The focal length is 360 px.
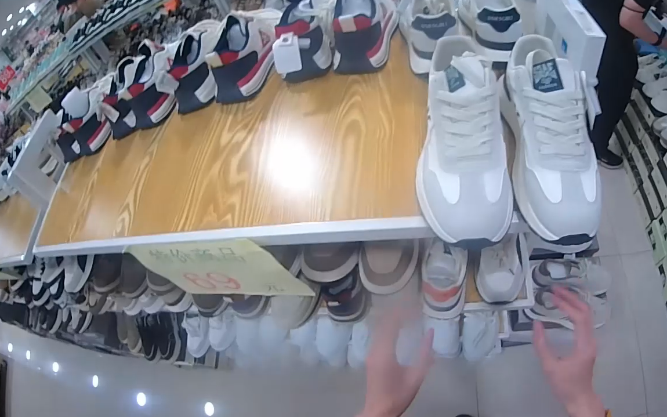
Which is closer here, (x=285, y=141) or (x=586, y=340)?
(x=586, y=340)

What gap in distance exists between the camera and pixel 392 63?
55.4 cm

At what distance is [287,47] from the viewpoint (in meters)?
0.519

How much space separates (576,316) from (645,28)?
1366 mm

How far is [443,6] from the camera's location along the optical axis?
471 millimetres

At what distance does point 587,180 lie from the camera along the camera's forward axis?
29.1 cm

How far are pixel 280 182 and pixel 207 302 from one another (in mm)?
450

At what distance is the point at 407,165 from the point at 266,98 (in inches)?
11.69

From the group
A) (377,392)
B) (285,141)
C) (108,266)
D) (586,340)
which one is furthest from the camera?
(108,266)

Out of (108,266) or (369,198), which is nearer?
(369,198)

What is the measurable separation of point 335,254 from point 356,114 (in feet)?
0.740

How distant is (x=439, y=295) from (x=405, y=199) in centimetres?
29.2

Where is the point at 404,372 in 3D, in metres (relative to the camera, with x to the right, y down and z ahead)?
(0.080, 0.195, 0.386)

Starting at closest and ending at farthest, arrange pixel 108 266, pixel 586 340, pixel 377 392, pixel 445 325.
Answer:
pixel 586 340 → pixel 377 392 → pixel 108 266 → pixel 445 325

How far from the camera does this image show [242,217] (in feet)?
1.544

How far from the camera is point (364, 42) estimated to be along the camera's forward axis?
0.533m

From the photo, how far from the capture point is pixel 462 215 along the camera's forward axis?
33.2cm

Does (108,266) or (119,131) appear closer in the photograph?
(119,131)

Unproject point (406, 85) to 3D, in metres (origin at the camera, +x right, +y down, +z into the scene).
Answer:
(0.106, -0.190, 0.518)

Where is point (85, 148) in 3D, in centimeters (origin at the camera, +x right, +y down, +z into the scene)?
(-63.6, -16.0, 73.5)

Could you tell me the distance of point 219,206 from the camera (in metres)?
0.494

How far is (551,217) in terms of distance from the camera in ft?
0.983

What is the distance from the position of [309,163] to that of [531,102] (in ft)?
0.959
